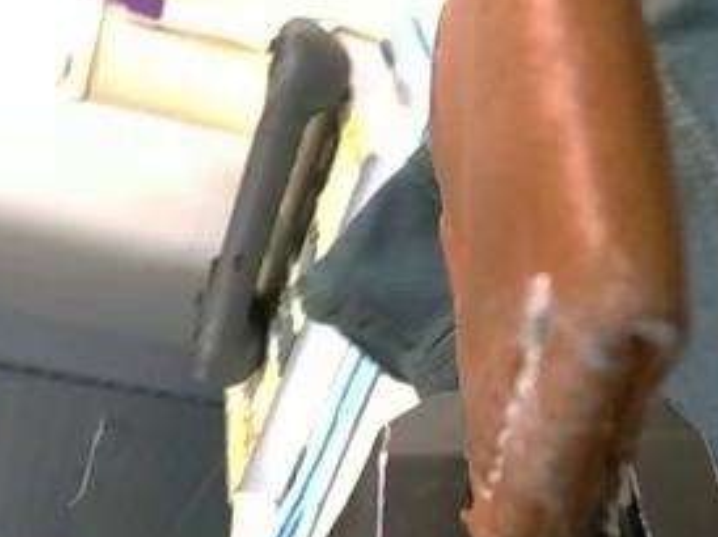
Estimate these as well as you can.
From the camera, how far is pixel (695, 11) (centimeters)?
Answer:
roughly 27.1 cm
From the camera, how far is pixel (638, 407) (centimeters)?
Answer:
roughly 5.4 cm
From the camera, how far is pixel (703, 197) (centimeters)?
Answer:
roughly 25.5 cm
